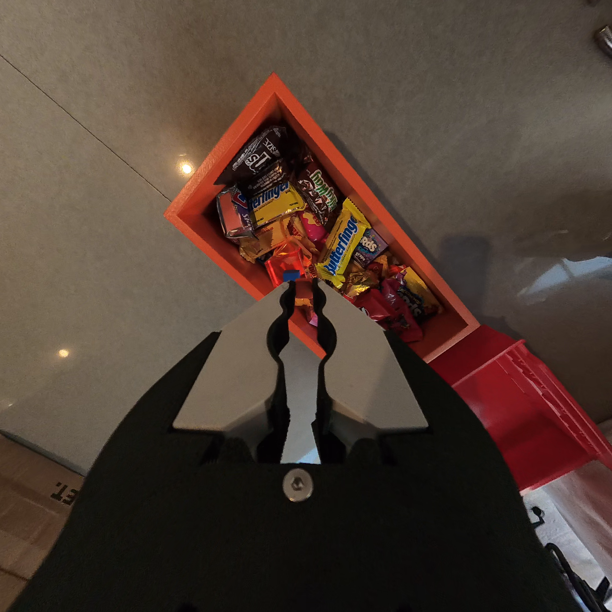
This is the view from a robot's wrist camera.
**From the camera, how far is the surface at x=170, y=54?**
24.2 cm.

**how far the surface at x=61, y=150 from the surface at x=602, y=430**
80.6 cm.

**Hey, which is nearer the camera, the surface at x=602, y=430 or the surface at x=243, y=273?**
The surface at x=243, y=273.

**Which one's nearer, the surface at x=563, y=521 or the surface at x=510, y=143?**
The surface at x=510, y=143.

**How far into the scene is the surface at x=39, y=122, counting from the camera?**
26.2 cm.

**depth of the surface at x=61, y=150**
27.1 cm.

